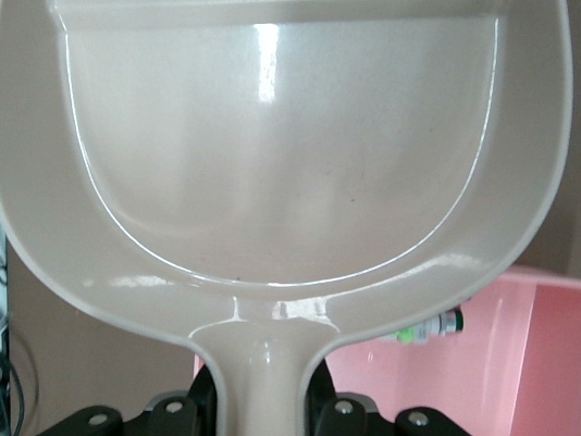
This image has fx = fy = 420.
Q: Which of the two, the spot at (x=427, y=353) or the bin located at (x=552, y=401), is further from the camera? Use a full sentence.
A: Depth comparison of the spot at (x=427, y=353) and the bin located at (x=552, y=401): the farther is the spot at (x=427, y=353).
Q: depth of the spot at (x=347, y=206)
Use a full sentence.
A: The spot at (x=347, y=206) sits 20.2 cm from the camera.
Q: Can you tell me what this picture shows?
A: A glossy off-white scoop-shaped object with a handle fills most of the view, held near black gripper parts, with a pink plastic container behind it on a brown surface.
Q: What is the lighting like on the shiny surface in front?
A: Overhead light leaves bright white reflections on the glossy surface.
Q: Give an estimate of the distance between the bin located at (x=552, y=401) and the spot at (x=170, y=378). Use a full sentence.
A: Between the bin located at (x=552, y=401) and the spot at (x=170, y=378), the distance is 37.8 cm.
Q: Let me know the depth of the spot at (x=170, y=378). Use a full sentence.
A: The camera sees the spot at (x=170, y=378) at a depth of 46.0 cm.
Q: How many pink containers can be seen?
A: Just one
